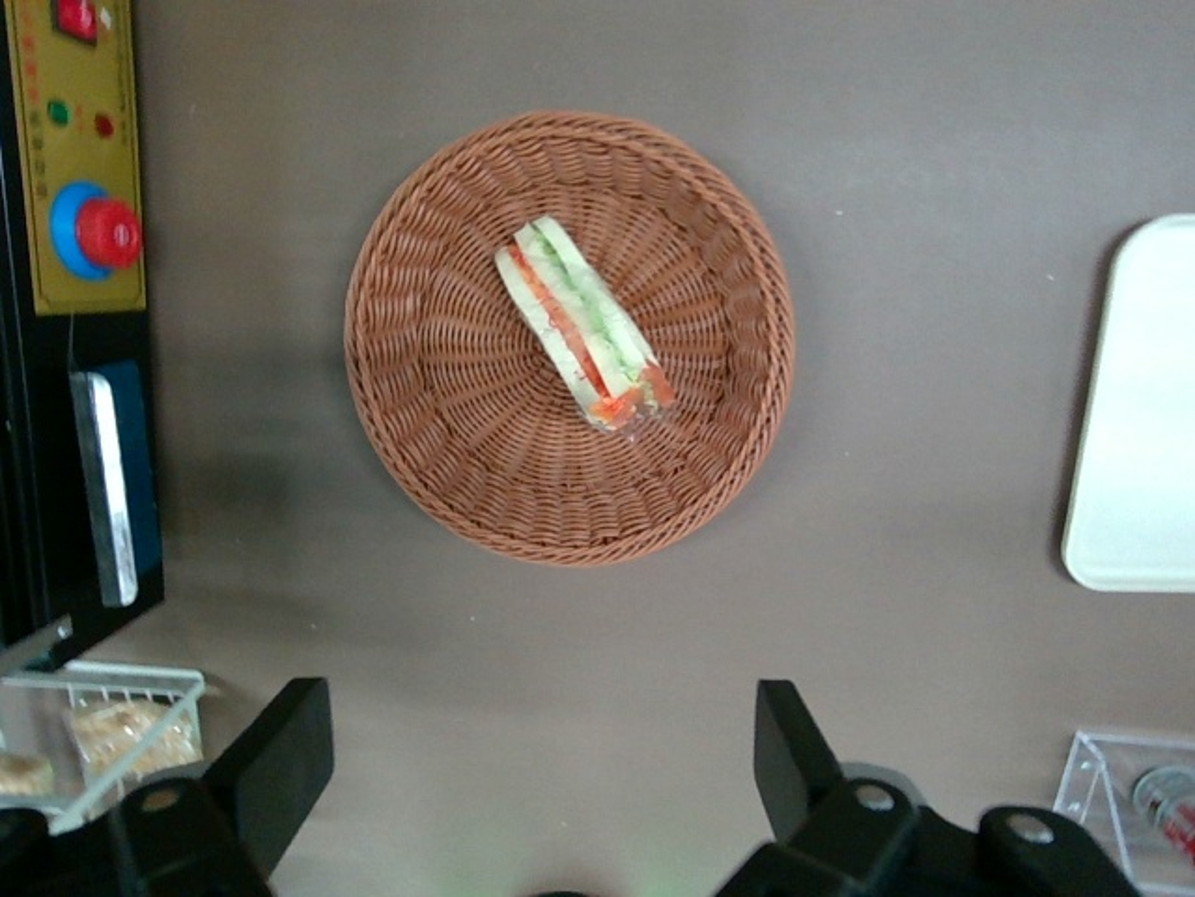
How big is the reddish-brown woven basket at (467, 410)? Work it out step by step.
Actual size ~ 28.7 cm
Edges: (569, 114), (569, 563)
Apparent size = 563 - 114 = 449 px
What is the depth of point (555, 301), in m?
0.434
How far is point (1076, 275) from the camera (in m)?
0.486
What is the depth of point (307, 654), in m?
0.608
